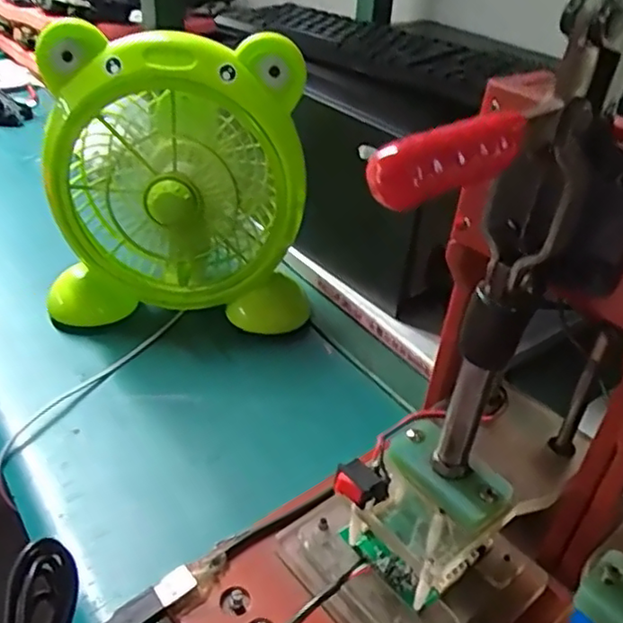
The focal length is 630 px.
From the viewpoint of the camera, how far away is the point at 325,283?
2.284ft

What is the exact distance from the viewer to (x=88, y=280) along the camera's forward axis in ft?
2.079

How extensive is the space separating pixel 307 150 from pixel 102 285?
24.5 centimetres

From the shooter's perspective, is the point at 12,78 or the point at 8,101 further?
the point at 12,78

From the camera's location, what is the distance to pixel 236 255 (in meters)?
0.693

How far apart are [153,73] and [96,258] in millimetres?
189

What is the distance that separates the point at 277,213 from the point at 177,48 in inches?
6.50

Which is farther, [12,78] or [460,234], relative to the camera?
[12,78]

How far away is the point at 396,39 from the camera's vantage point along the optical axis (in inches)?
28.65

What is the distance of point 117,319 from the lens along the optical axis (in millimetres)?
651

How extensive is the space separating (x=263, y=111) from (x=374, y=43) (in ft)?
0.738

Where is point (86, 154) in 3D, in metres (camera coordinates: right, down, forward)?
(-0.227, -0.159, 0.645)

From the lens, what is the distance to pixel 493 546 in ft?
1.109

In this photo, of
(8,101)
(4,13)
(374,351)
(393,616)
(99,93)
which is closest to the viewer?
(393,616)

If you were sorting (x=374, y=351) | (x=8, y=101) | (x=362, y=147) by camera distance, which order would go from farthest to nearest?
(x=8, y=101) > (x=374, y=351) > (x=362, y=147)

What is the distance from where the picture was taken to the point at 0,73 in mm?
1418

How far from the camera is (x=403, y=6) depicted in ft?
3.353

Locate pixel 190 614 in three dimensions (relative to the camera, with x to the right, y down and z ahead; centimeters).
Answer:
(-6.1, 15.4, 32.1)

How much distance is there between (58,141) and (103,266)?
0.436 ft

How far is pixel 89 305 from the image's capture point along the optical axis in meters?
0.643

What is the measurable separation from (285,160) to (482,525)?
39.0 cm

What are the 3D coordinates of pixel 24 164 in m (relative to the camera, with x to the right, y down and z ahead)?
(-0.436, -0.224, 0.969)

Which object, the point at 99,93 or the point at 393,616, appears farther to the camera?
the point at 99,93
